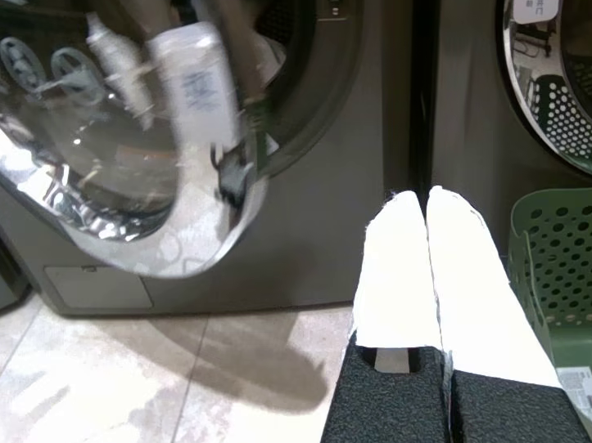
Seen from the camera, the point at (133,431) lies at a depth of 864 millimetres.
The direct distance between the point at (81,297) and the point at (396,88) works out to 669 millimetres.
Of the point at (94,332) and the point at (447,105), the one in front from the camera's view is the point at (447,105).
